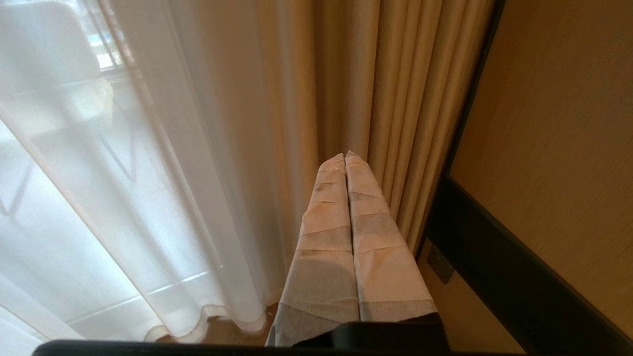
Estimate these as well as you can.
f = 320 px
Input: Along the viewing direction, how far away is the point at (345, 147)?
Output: Approximately 56.9 cm.
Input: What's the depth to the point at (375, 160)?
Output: Around 56.7 cm.
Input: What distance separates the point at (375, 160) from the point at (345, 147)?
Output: approx 5.8 cm
